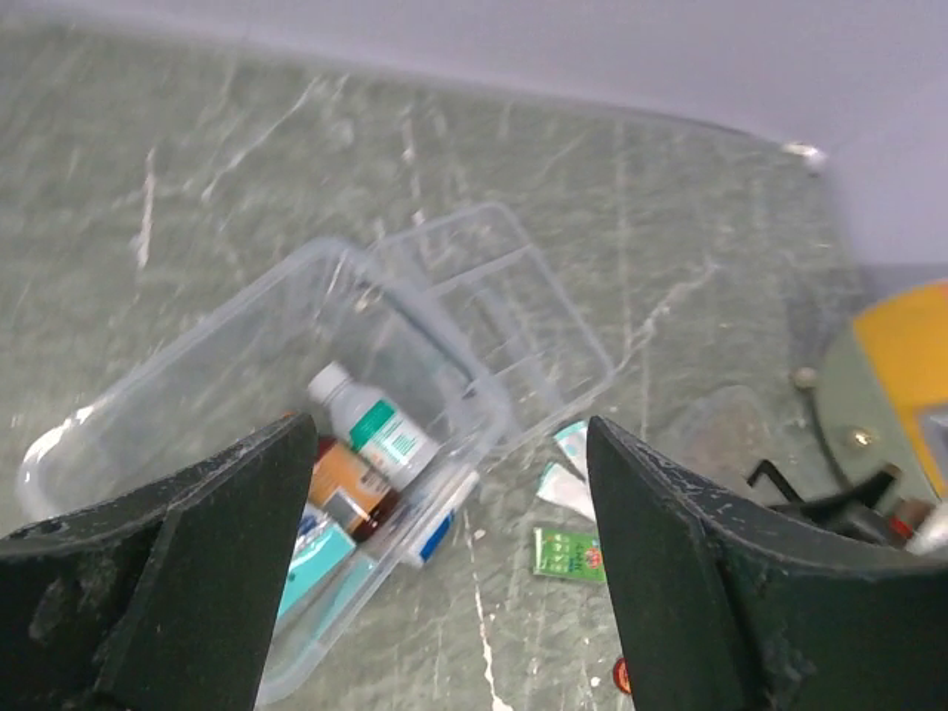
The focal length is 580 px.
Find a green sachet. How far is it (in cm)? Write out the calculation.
Position in the image: (565, 554)
Edge pixels: (566, 578), (572, 531)
Size in the image = sqrt((572 - 566)**2 + (578 - 531)**2) = 47 px
Real size ~ 3.5 cm
Distance = focal length * real size / size in the image = 580 * 3.5 / 47 = 43.2 cm
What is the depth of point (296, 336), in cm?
45.2
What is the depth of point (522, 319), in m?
0.538
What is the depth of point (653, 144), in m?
0.706
